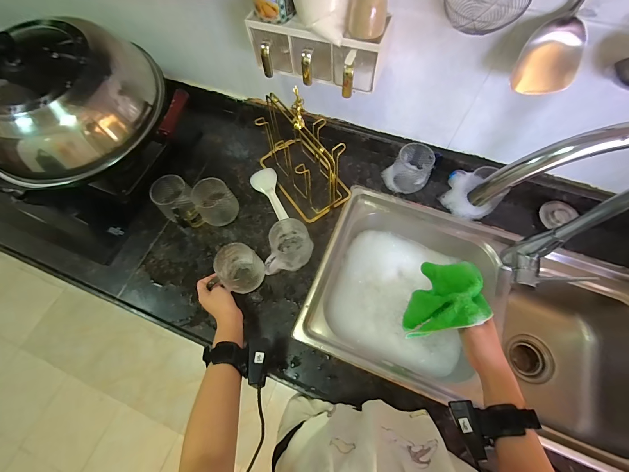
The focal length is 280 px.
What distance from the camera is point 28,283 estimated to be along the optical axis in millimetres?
1297

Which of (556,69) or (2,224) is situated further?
(2,224)

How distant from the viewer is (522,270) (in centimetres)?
58.0

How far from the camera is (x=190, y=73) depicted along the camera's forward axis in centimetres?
78.1

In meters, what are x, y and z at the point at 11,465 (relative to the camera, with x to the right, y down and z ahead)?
(-1.158, 0.880, 1.086)

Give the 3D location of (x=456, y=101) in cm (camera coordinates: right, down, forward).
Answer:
(28.9, -27.3, 57.6)

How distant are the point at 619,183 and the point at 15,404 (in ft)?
6.822

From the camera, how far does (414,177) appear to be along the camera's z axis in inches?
25.61

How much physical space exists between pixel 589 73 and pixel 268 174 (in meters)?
0.604

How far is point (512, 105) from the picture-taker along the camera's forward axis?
0.533 metres

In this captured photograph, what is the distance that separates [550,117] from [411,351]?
1.831 ft

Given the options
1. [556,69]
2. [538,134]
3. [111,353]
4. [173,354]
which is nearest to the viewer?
[556,69]

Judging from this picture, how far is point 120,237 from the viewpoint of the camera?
65.6 cm

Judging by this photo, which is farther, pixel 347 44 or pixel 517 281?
pixel 517 281

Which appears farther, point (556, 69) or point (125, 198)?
point (125, 198)

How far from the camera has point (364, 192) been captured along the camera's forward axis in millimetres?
707

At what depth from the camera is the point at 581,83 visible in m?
0.460

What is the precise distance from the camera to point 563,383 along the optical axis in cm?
67.5

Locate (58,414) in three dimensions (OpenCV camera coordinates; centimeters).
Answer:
(-104.3, 72.9, 115.8)

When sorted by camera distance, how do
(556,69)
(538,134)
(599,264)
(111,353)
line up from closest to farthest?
(556,69) → (538,134) → (599,264) → (111,353)

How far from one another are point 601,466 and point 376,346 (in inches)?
16.03

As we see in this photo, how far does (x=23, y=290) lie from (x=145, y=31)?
4.310 ft

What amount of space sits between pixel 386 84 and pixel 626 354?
798 mm
